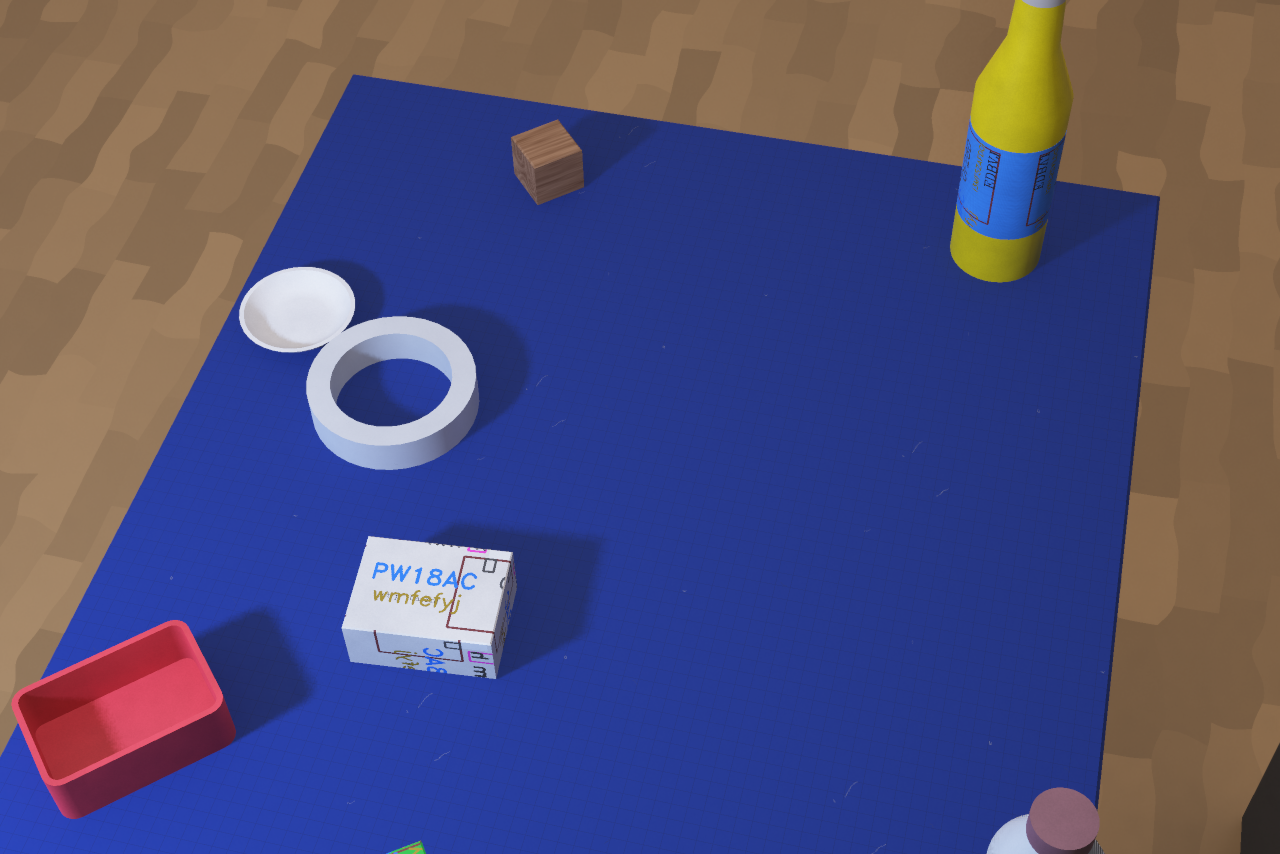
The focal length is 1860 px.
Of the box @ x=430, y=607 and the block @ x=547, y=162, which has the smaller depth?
The box is nearer.

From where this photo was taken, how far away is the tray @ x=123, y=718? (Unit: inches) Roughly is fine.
Close to 41 in.

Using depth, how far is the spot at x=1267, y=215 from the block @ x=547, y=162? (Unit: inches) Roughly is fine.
I get 58 in.

